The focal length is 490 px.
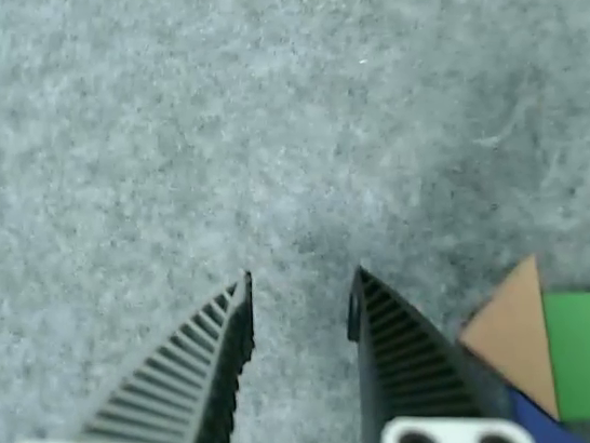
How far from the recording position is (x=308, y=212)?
0.555 feet

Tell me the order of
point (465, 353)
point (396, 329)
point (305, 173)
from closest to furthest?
1. point (396, 329)
2. point (465, 353)
3. point (305, 173)

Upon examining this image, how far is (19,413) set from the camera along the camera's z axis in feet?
0.549

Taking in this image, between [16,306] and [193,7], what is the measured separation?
13.0cm

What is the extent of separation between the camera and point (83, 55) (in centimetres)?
19.7

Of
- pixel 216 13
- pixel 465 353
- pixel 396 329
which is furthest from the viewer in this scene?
pixel 216 13

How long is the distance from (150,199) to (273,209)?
4.5 cm

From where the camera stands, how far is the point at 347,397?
15.4cm

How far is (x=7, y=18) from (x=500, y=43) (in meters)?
0.197

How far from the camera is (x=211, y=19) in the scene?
192 mm

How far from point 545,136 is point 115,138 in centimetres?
15.3

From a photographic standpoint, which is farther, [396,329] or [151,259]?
[151,259]

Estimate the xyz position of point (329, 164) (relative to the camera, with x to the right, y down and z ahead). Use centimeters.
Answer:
(1.2, -2.0, 17.2)

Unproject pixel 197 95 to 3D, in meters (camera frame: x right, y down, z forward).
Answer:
(-0.037, -0.047, 0.186)

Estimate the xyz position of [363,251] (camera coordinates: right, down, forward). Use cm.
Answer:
(2.3, 1.0, 16.3)

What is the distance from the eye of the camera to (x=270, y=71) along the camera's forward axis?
0.603 ft

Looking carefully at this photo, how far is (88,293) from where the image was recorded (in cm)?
17.4

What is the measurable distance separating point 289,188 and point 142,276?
60 mm

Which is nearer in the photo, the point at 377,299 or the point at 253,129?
the point at 377,299

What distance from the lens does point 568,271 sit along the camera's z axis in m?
0.153

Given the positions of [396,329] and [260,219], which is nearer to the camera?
[396,329]

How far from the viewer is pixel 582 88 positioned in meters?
0.166

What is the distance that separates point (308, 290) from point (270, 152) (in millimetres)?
51
